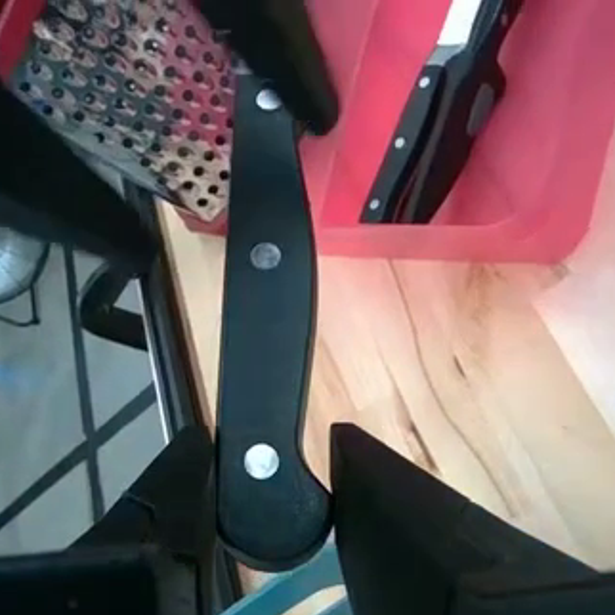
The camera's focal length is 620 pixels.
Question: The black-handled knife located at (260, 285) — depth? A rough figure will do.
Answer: Estimated at 12 cm.

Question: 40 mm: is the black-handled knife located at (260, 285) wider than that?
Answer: No

